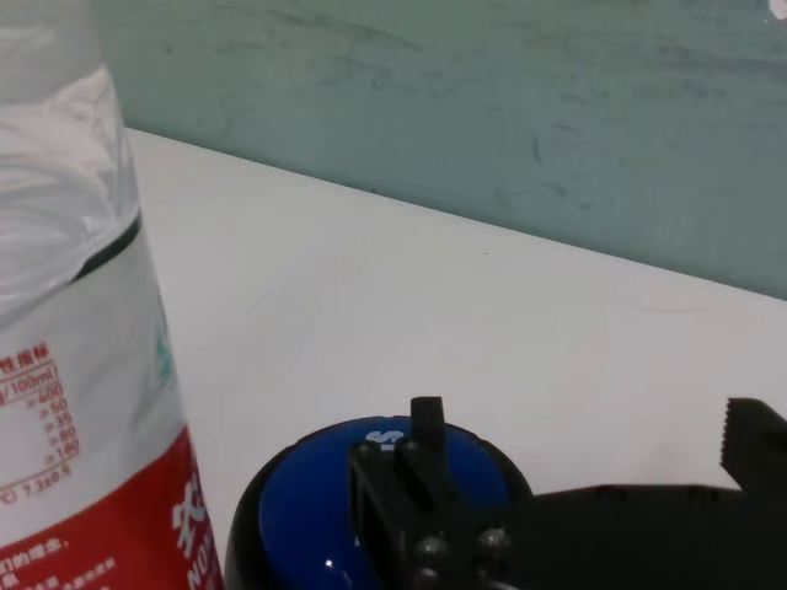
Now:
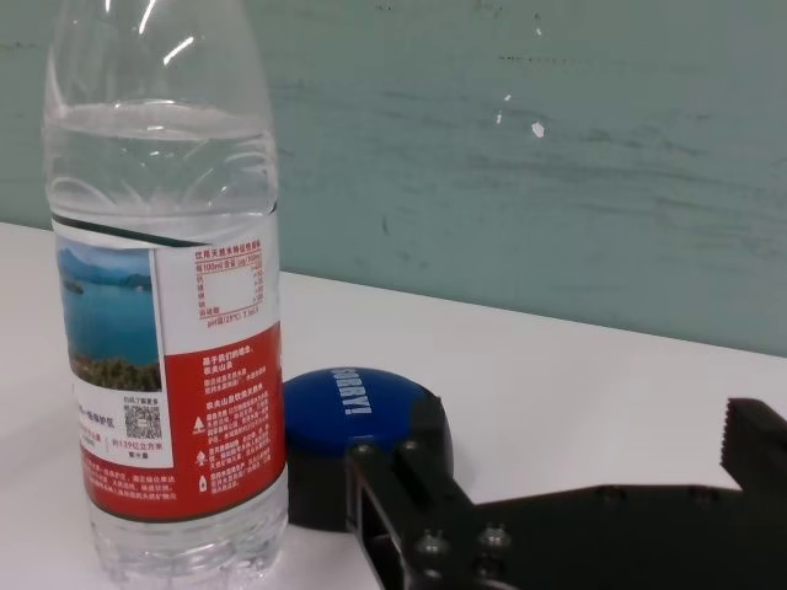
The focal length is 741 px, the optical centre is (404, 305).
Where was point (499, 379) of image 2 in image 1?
[671, 413]
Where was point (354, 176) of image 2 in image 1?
[497, 79]
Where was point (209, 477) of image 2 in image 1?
out of view
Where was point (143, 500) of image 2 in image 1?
out of view
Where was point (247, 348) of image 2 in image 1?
[53, 543]
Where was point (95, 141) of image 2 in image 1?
out of view
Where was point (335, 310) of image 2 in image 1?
[456, 269]
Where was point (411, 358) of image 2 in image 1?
[541, 361]
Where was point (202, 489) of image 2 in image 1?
out of view
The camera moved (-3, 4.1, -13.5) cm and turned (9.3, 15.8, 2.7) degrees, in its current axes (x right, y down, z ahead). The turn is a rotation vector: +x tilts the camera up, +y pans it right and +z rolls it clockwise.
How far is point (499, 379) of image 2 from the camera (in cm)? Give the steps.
Same point in image 1: (671, 413)
Lens distortion: small
Without the rotation = (671, 413) rotated by (-9.3, -15.8, -2.7) degrees = (468, 522)
Disparity in y = 522 - 379 = 143 px
Pixels from centre = 522 - 305 = 217 px
Depth = (focal length * move down - pixels from centre * move ahead) / disparity = (741 * 4.1 - 217 * (-13.5)) / 143 = (3038.1 - (-2929.5)) / 143 = 5967.6 / 143 = 41.7 cm
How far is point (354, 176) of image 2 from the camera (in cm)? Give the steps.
Same point in image 1: (497, 79)
Lens distortion: small
Without the rotation = (497, 79) rotated by (-9.3, -15.8, -2.7) degrees = (284, 206)
Disparity in x = 284 - 354 = -70 px
Pixels from centre = 284 - 404 = -120 px
Depth = (focal length * move right - pixels from centre * move ahead) / disparity = (741 * (-3) - (-120) * (-13.5)) / (-70) = (-2223 - 1620) / (-70) = -3843 / (-70) = 54.9 cm
